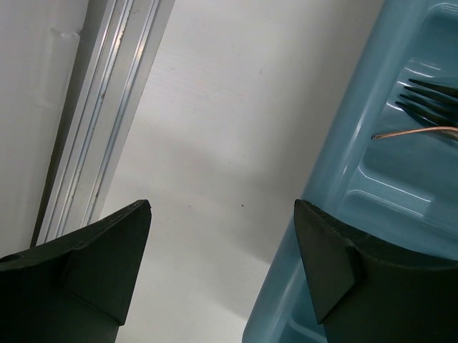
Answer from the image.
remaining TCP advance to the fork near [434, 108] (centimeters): 8.4
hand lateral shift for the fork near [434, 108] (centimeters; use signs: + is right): 15.6
